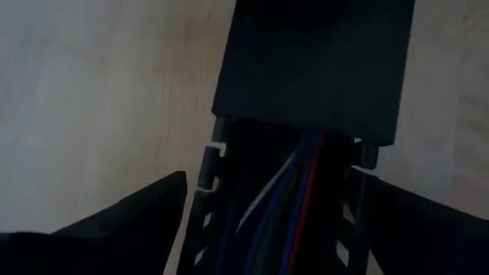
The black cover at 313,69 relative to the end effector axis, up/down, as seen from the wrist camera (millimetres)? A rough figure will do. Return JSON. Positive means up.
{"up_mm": 49}
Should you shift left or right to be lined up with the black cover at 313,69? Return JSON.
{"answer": "right"}
